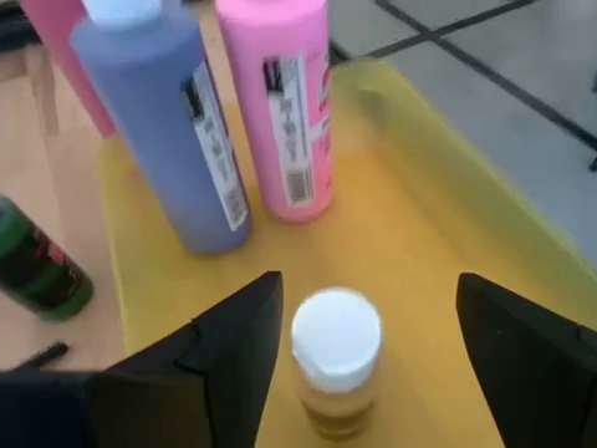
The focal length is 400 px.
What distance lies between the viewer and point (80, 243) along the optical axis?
0.918 feet

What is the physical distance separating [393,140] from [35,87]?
13.28 inches

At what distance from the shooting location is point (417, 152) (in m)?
0.26

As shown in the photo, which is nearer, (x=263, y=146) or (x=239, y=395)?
(x=239, y=395)

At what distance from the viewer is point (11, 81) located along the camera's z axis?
1.329ft

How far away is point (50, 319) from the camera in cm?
24.2

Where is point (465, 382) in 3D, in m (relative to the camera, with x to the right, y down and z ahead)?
(0.086, 0.081, 0.200)

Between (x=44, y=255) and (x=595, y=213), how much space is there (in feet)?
4.89

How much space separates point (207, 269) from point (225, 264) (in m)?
0.01

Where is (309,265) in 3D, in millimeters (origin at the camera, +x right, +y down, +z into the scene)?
(7, 26, 252)

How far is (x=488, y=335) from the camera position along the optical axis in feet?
0.28

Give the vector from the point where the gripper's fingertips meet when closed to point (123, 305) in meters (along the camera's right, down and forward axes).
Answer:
(-0.091, 0.015, 0.063)

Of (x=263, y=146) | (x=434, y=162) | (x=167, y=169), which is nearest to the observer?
(x=167, y=169)

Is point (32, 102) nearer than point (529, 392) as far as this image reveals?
No

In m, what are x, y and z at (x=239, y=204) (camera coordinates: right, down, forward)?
(-0.034, -0.011, 0.241)

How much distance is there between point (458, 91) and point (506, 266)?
165.2 cm

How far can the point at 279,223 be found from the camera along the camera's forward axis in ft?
0.90

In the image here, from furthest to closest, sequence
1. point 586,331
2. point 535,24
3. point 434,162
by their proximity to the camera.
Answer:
point 535,24, point 434,162, point 586,331

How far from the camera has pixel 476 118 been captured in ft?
5.07

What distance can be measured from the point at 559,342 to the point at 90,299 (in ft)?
0.83

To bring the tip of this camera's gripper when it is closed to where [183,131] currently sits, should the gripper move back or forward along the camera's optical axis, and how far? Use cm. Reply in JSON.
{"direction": "forward", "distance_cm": 7.7}

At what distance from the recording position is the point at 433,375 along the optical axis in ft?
0.67

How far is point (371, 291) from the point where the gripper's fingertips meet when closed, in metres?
0.13

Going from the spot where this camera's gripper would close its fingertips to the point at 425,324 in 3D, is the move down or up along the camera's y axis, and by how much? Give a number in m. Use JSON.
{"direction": "down", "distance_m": 0.038}

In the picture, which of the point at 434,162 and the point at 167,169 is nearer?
the point at 167,169

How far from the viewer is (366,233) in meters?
0.26

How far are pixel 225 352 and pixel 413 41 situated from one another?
215.0cm
